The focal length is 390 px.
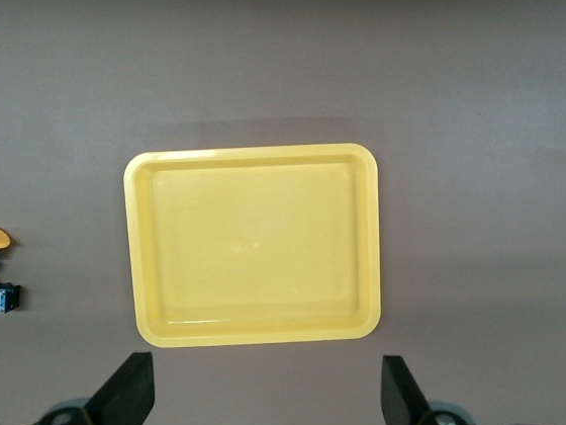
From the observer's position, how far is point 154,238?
1.804 ft

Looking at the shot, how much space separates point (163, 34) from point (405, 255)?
17.55 inches

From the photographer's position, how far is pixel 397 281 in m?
0.544

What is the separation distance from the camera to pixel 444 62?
1.714 ft

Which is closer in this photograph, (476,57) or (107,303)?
(476,57)

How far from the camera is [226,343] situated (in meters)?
0.531

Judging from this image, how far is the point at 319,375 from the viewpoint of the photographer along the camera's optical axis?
1.818 ft

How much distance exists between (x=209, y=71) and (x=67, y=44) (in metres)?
0.194

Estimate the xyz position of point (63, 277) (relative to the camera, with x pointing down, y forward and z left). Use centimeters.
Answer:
(9.2, 55.8, 31.0)

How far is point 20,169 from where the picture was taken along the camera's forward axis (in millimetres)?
549

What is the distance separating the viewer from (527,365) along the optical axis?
1.788 feet

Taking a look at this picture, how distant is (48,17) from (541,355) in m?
0.830

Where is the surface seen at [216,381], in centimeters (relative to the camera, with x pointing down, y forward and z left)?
(24.4, 55.9, 9.5)

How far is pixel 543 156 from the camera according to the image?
20.74 inches

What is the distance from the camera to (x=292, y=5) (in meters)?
0.524

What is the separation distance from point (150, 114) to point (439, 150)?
398 millimetres

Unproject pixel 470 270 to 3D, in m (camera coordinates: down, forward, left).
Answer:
(0.082, 0.539, -0.265)

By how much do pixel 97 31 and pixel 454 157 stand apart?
0.511 meters

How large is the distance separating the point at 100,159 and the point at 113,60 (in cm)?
13.4
